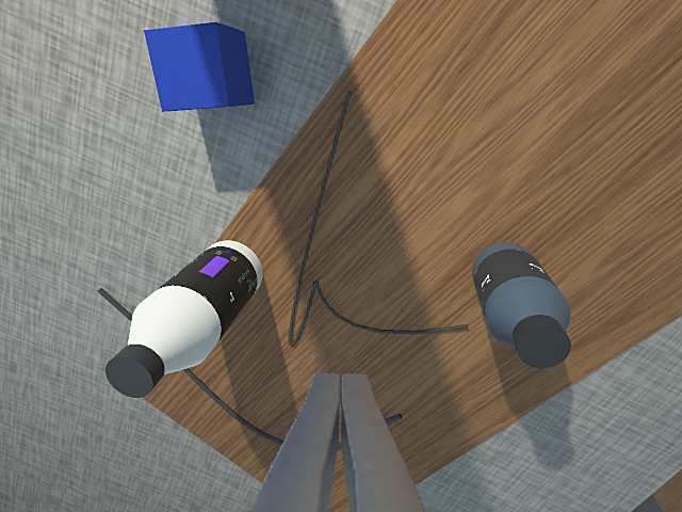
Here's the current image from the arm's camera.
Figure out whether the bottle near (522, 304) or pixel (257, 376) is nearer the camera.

The bottle near (522, 304)

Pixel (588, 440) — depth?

About 39.4 cm

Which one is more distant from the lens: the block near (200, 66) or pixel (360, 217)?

Pixel (360, 217)

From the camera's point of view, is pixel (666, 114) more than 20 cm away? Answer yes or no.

Yes

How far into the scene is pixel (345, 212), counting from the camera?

About 34.1 cm

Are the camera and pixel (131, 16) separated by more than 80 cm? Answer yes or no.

No

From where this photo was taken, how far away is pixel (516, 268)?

About 28.4 cm

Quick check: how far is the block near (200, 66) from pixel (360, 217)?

About 16.1 cm

